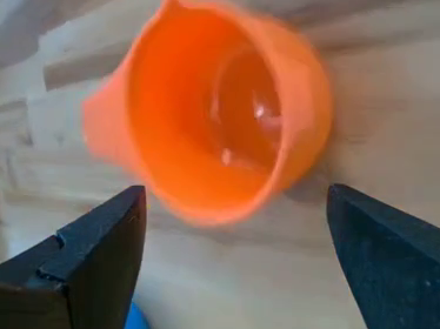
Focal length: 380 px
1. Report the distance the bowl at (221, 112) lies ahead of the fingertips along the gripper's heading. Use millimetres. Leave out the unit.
81
